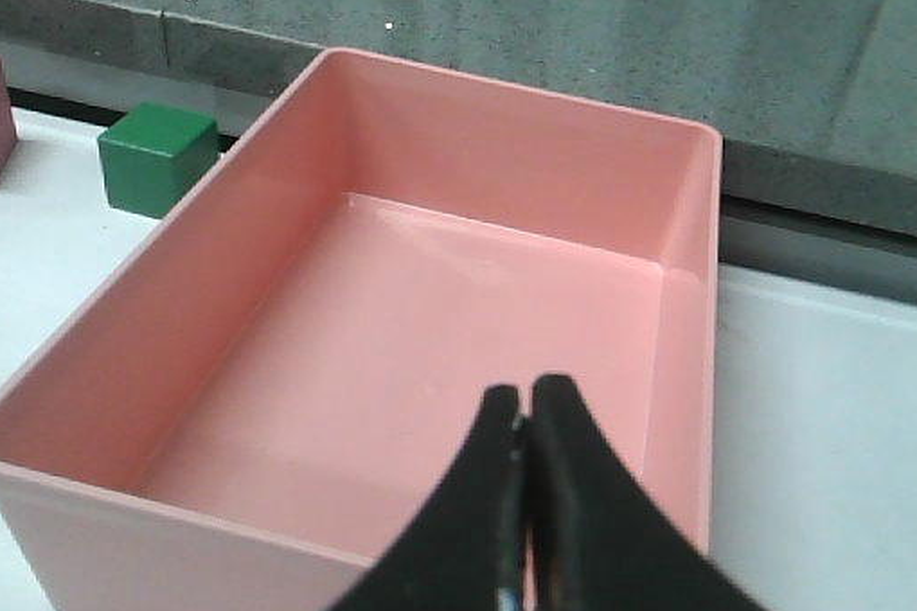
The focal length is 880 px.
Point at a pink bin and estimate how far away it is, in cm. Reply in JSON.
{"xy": [418, 236], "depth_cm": 55.4}
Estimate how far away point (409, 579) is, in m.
0.07
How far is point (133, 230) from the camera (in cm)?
52.9
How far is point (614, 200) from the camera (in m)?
0.55
